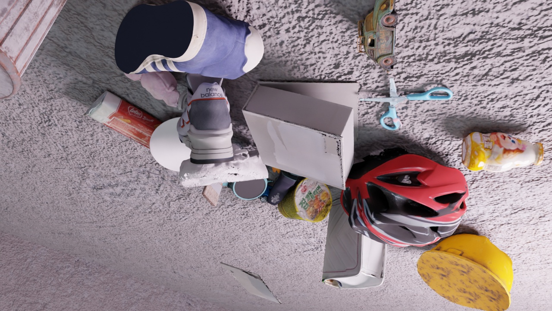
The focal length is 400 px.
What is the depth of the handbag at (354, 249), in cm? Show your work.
Edges: (338, 199), (338, 288)
Actual size across the view ≈ 20.2 cm
Apparent size = 288 - 199 = 89 px
Depth = focal length × actual size / apparent size = 400 × 20.2 / 89 = 90.8 cm
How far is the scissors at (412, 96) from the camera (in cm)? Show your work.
Edges: (383, 127), (449, 89)
Actual size across the view ≈ 11.7 cm
Apparent size = √((449 - 383)² + (127 - 89)²) = 76 px
Depth = focal length × actual size / apparent size = 400 × 11.7 / 76 = 61.6 cm
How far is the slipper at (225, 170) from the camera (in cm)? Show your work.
Edges: (178, 176), (265, 165)
Actual size across the view ≈ 15.4 cm
Apparent size = √((265 - 178)² + (176 - 165)²) = 88 px
Depth = focal length × actual size / apparent size = 400 × 15.4 / 88 = 70.0 cm
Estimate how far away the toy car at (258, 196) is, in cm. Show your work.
Edges: (229, 185), (271, 188)
Actual size across the view ≈ 9.8 cm
Apparent size = √((271 - 229)² + (188 - 185)²) = 42 px
Depth = focal length × actual size / apparent size = 400 × 9.8 / 42 = 93.3 cm
